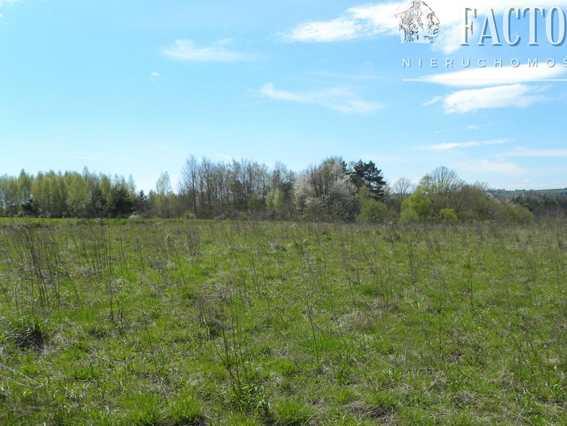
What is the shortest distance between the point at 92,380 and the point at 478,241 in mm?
14028

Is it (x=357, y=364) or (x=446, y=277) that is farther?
(x=446, y=277)

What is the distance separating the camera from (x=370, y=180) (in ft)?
160

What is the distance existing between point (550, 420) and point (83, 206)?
45.8 metres

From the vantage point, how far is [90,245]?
11.9 metres

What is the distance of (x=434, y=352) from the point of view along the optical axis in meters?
4.94

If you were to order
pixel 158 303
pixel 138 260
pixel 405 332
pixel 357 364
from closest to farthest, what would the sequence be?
1. pixel 357 364
2. pixel 405 332
3. pixel 158 303
4. pixel 138 260

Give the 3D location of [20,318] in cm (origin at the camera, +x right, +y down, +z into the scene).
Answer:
(-390, 157, 556)

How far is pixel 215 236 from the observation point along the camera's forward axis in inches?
601

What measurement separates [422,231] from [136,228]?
529 inches

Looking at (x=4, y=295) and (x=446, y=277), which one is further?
(x=446, y=277)

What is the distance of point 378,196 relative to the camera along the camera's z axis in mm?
47194

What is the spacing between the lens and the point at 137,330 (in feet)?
19.1

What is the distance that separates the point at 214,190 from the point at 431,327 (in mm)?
59773

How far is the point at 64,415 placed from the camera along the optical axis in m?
3.66

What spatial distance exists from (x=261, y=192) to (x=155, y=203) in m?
19.3

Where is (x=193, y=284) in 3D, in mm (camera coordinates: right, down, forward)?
(-2006, 1613, 8378)

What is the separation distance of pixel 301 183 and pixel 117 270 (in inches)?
1547

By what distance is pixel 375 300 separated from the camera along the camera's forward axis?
23.8 feet

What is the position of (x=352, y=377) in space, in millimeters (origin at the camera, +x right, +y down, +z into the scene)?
(824, 1957, 4412)

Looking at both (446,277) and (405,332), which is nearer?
(405,332)

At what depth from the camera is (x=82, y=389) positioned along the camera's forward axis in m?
4.14

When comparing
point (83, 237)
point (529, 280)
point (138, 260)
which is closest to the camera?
point (529, 280)
